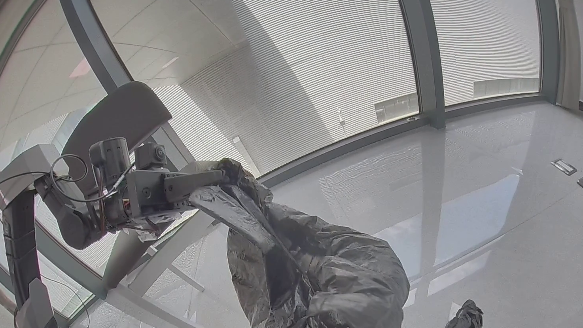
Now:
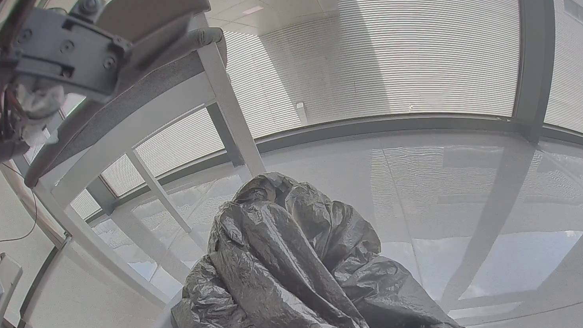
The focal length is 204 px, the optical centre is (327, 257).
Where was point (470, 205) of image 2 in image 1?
[396, 205]
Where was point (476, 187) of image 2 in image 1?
[399, 188]
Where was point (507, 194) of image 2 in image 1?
[422, 185]
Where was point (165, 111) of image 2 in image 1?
[206, 220]
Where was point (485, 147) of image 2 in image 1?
[403, 150]
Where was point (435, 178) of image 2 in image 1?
[370, 192]
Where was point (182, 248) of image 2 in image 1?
[205, 300]
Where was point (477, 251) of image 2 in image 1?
[406, 235]
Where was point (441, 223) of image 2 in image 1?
[380, 225]
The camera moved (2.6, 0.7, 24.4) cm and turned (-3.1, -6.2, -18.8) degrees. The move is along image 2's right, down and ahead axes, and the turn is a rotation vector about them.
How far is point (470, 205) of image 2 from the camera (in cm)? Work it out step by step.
Same point in image 1: (396, 205)
Lens distortion: too large to triangulate
Depth by eye ≈ 46.0 cm
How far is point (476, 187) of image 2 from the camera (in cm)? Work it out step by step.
Same point in image 1: (399, 188)
Lens distortion: too large to triangulate
Depth by eye ≈ 49.9 cm
